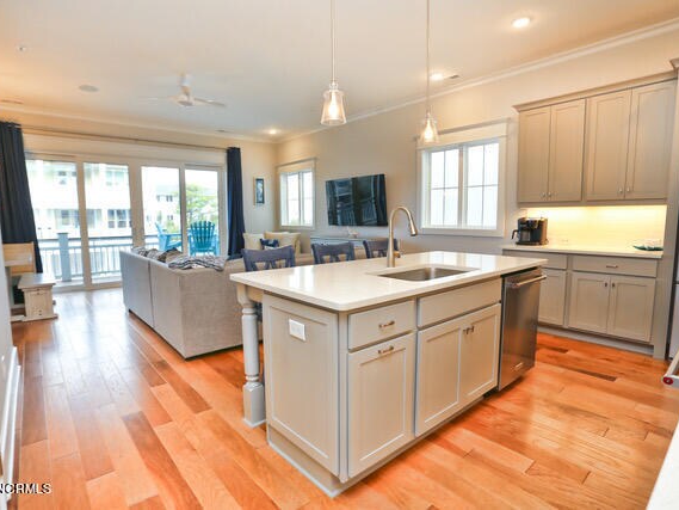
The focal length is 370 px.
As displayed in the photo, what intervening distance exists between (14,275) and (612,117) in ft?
24.2

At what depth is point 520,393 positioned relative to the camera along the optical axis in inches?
104

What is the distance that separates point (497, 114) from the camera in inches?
173

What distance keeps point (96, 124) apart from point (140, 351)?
4.47 meters

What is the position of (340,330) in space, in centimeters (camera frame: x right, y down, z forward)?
(0, 31, 155)

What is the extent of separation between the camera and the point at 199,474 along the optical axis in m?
1.81

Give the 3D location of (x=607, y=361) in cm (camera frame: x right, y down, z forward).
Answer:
(223, 88, 318)

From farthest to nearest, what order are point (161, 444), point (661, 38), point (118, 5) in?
point (661, 38), point (118, 5), point (161, 444)

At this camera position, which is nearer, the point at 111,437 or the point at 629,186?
the point at 111,437

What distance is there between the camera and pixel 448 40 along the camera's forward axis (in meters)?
3.51

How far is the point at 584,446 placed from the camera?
2.05 metres

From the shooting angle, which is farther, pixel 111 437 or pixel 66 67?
pixel 66 67

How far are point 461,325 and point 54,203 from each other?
6397 mm

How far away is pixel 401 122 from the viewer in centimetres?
542

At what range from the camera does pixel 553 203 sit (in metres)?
3.84

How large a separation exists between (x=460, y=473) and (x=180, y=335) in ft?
7.81

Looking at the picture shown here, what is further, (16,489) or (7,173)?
(7,173)

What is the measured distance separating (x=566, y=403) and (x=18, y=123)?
727cm

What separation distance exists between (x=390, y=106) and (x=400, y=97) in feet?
1.15

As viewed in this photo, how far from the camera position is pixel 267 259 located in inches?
110

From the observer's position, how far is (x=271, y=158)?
7.94 meters

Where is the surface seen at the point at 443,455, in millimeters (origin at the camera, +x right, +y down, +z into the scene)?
(538, 1044, 1968)

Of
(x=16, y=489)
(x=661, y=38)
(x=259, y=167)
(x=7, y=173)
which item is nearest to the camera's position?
(x=16, y=489)
